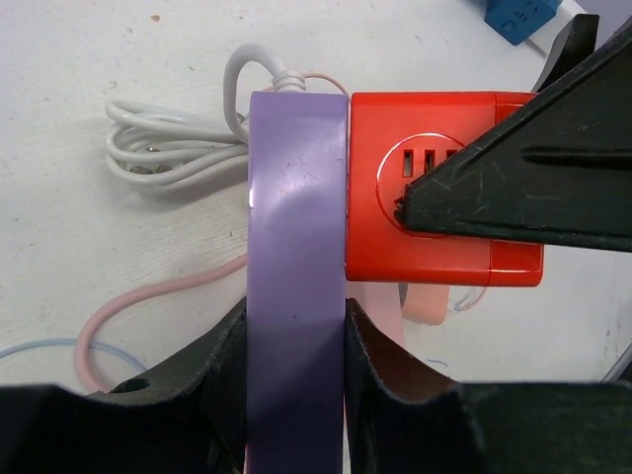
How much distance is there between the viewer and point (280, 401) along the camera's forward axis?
11.8 cm

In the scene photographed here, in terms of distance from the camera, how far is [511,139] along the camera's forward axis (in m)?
0.103

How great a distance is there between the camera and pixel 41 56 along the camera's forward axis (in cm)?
25.9

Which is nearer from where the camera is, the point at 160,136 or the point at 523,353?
the point at 160,136

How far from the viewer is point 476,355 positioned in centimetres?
35.5

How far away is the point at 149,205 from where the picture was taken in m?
0.266

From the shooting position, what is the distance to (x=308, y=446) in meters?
0.118

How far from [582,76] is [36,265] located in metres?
0.280

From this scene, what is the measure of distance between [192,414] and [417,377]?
42mm

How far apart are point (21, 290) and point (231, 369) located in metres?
0.203

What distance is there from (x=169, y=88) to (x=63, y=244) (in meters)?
0.137

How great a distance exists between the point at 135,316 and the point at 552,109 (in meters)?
0.247

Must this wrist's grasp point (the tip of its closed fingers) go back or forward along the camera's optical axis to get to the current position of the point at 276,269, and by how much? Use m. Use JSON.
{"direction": "back", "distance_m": 0.029}

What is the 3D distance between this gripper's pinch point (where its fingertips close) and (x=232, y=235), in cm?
15.1

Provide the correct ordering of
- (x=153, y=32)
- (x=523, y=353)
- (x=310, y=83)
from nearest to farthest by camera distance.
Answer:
(x=153, y=32) < (x=310, y=83) < (x=523, y=353)

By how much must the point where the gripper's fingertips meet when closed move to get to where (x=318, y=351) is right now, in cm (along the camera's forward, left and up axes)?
(-2.9, -0.7, -1.0)

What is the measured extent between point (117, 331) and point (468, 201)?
0.226 m

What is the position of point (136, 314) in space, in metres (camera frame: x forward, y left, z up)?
(0.247, 0.120, -0.048)

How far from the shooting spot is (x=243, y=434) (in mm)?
110

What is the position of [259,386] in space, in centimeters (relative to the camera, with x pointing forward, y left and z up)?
(11.8, 2.0, -4.5)

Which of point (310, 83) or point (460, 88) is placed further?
point (460, 88)

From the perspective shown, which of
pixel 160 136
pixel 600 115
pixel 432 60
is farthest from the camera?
pixel 432 60

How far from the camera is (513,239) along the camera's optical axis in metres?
0.104

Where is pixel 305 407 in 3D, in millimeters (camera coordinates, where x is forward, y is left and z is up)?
(119, 5, -52)

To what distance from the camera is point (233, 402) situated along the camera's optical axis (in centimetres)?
9.6

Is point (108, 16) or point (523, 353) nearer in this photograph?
point (108, 16)

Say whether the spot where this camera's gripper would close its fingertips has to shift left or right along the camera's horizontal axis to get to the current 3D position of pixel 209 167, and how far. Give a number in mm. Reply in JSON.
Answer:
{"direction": "left", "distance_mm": 69}
